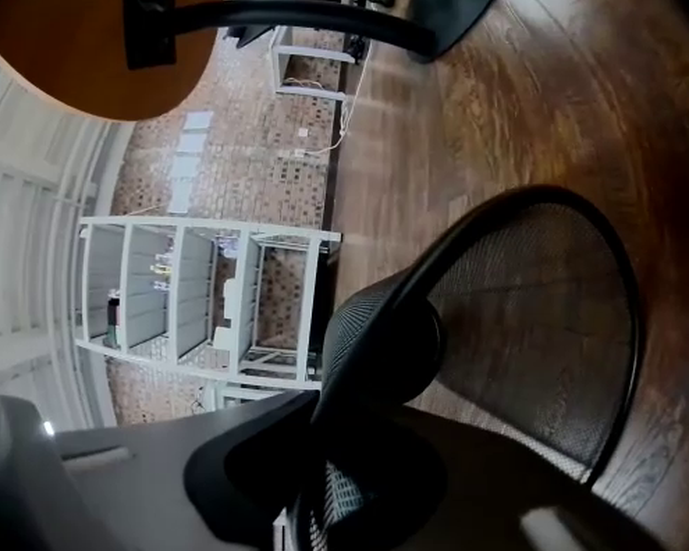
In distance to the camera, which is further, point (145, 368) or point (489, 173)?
point (145, 368)

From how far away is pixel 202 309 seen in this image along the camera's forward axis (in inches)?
57.18

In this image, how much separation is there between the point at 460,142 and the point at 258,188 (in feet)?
5.651

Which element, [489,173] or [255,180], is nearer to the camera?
[489,173]

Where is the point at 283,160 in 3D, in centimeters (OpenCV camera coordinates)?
(-52.5, -102.8, 170.3)

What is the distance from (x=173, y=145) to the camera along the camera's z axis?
148.0cm

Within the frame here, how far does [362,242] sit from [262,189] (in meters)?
1.294

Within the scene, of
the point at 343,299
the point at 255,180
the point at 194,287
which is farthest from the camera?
the point at 255,180

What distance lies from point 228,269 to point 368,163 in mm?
1371

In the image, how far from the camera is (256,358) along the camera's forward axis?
5.164ft

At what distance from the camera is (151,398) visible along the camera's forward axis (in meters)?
1.378

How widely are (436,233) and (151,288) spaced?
73.27 inches

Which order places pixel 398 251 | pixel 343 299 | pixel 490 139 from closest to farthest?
pixel 490 139, pixel 398 251, pixel 343 299

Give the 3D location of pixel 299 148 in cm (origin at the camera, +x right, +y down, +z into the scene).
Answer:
(-38.3, -116.0, 173.1)

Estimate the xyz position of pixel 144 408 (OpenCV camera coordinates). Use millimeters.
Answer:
(-2047, 1342, 1348)

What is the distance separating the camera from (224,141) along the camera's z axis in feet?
5.219

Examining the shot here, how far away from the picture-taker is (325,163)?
1.771m

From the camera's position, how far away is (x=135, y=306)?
105.2 centimetres

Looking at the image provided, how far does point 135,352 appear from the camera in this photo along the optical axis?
4.554ft

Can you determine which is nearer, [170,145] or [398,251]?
[398,251]

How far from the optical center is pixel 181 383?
146.9 centimetres

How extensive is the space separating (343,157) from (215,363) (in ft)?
6.703

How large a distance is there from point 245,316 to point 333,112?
6.640ft
